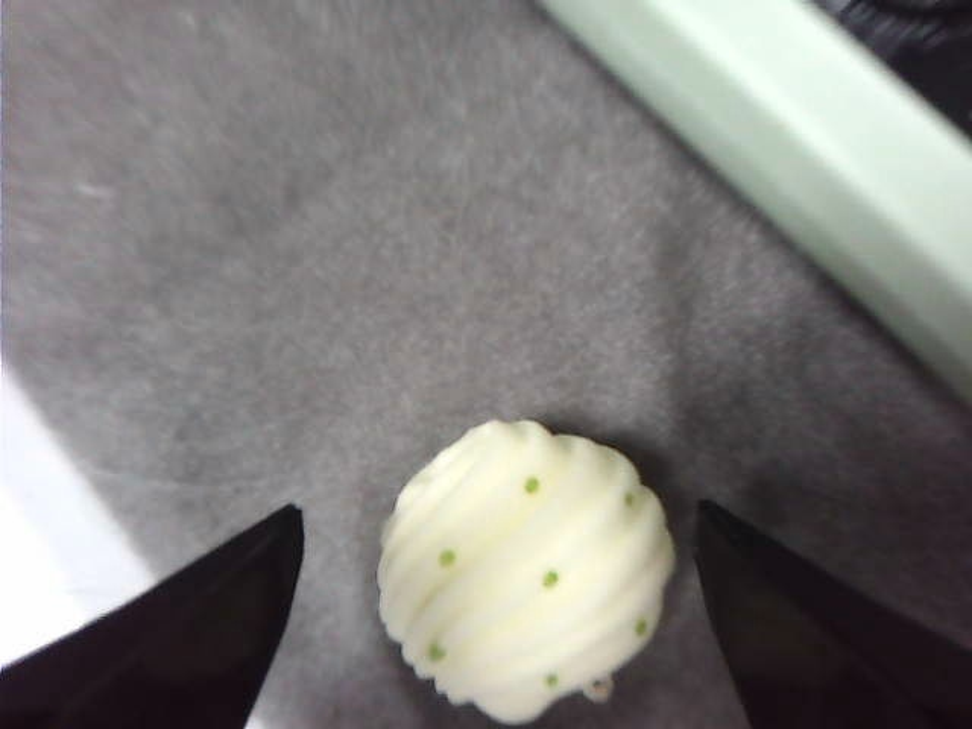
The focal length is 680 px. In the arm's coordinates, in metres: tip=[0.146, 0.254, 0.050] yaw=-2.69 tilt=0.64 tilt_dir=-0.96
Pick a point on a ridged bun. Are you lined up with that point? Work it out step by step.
Ridged bun: at (524, 570)
Going straight down, the gripper lands at: (503, 526)
Error right in the picture ~ 0.005 m
Error up in the picture ~ -0.007 m
Picture right, in the arm's axes = (cos(yaw), sin(yaw)) = (cos(-2.69), sin(-2.69)) = (-0.900, -0.436)
Picture up, in the arm's axes = (-sin(yaw), cos(yaw)) = (0.436, -0.900)
Move = error right * picture right + error up * picture up = 0.005 * (-0.900, -0.436) + (-0.007) * (0.436, -0.900) = (-0.008, 0.004) m
New position = tip + move = (0.146, 0.254) + (-0.008, 0.004) = (0.138, 0.258) m
Length of the move = sqrt((-0.008)**2 + 0.004**2) = 0.009 m
Lined up (within 0.02 m)? 0.009 < 0.02, so yes
